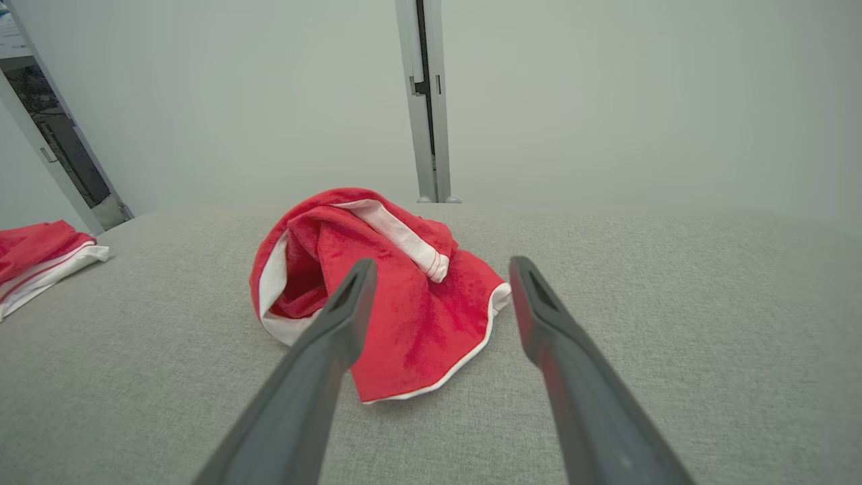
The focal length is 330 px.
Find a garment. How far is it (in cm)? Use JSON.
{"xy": [441, 298], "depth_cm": 26.7}
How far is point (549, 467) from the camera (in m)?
0.18
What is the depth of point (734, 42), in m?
0.52
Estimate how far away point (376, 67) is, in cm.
66.1
